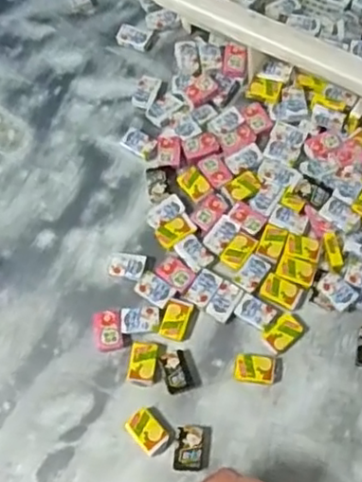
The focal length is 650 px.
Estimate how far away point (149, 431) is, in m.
0.40
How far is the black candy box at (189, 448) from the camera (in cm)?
40.4
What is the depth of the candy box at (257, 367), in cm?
42.6
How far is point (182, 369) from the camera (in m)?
0.42
